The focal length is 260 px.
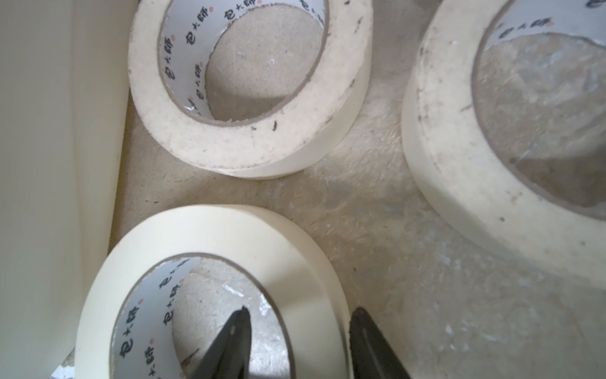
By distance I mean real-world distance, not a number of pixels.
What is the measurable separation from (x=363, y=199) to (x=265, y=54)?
9.4cm

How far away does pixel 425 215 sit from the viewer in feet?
0.408

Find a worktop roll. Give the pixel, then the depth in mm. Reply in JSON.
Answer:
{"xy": [208, 231], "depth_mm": 107}

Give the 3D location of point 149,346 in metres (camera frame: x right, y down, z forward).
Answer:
(-0.076, 0.072, 0.131)

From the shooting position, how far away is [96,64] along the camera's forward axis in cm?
12.6

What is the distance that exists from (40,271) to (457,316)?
177 mm

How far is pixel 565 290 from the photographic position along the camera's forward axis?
11.2cm

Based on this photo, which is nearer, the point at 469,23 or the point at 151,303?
the point at 469,23

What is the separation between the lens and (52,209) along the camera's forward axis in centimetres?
10.9

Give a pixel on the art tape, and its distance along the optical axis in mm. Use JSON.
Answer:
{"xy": [249, 144], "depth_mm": 106}

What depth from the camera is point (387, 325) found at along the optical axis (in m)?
0.125

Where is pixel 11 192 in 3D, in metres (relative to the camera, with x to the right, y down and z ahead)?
(-0.104, 0.001, 0.091)

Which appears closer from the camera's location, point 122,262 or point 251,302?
point 122,262

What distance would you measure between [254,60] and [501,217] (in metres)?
0.136

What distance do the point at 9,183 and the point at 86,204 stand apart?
3.9 cm

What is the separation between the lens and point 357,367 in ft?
0.291

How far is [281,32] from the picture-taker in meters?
0.146

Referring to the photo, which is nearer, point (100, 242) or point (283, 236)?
point (283, 236)

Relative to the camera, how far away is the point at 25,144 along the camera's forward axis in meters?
0.094
